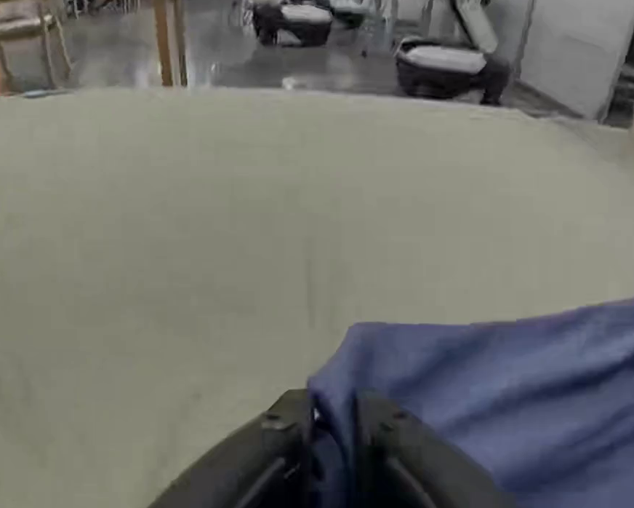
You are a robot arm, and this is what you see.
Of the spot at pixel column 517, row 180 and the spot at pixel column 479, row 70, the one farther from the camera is the spot at pixel column 479, row 70.
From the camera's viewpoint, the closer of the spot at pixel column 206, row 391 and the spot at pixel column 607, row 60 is the spot at pixel column 206, row 391.
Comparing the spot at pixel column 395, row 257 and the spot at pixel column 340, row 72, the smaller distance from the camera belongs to the spot at pixel column 395, row 257.
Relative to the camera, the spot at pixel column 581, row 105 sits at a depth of 242cm.
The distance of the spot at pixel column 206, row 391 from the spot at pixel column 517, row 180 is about 59cm.
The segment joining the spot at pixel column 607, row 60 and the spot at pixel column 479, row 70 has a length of 99cm.
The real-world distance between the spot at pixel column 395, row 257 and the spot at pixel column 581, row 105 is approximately 286cm.
